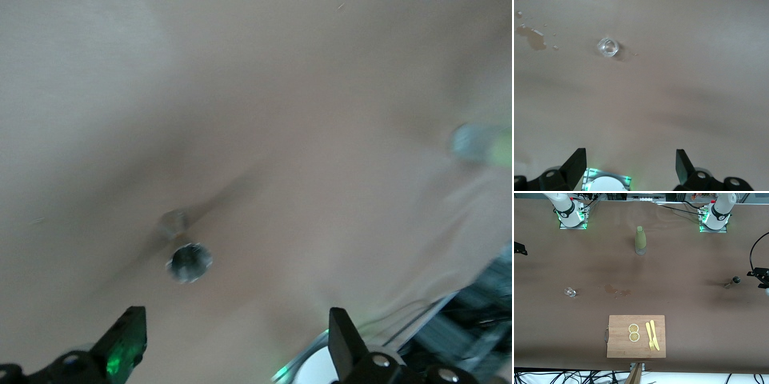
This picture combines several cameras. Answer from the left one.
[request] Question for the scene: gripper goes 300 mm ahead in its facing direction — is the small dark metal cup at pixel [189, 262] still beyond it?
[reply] no
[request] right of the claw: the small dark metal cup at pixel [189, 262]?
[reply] no
